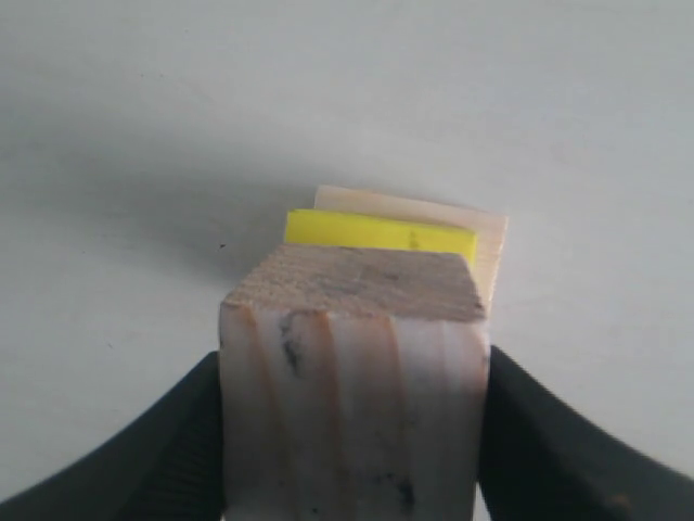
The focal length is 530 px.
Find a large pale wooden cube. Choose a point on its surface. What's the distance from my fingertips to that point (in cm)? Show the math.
Where the fingertips would meet: at (351, 389), depth: about 12.0 cm
Large pale wooden cube: at (355, 353), depth: about 9.1 cm
Forward = object depth - fingertip depth = 9.1 - 12.0 = -2.9 cm
Right of the fingertips: about 0.0 cm
Down from the fingertips: about -1.4 cm
Total distance = sqrt(forward^2 + right^2 + down^2) = sqrt((-2.9)^2 + 0.0^2 + (-1.4)^2) = 3.2 cm
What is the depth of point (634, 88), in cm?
27.6
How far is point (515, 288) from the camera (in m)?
0.293
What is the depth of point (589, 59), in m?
0.280
